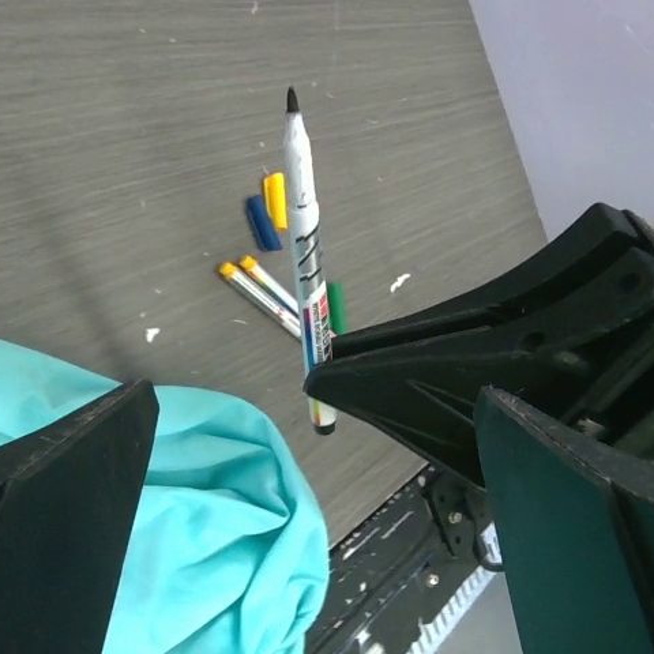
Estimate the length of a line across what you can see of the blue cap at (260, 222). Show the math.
Actual span ≈ 4.0 cm
Opposite edges: (251, 196), (271, 250)
Span in pixels = √((271 − 251)² + (250 − 196)²) = 58 px
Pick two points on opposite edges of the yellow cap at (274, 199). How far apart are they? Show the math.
Actual span ≈ 4.2 cm
Opposite edges: (273, 174), (277, 229)
Span in pixels = √((277 − 273)² + (229 − 174)²) = 55 px
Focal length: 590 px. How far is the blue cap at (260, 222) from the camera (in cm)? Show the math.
Depth = focal length × actual span ÷ span in pixels = 590 × 4.0 ÷ 58 = 40.7 cm
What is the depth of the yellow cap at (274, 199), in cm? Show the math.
Depth = focal length × actual span ÷ span in pixels = 590 × 4.2 ÷ 55 = 45.1 cm
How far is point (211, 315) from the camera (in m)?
0.388
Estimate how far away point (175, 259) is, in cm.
37.6
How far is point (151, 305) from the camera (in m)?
0.361
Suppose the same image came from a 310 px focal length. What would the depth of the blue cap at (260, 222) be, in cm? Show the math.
Depth = focal length × actual span ÷ span in pixels = 310 × 4.0 ÷ 58 = 21.4 cm
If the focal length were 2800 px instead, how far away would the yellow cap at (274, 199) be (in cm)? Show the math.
Depth = focal length × actual span ÷ span in pixels = 2800 × 4.2 ÷ 55 = 213.8 cm
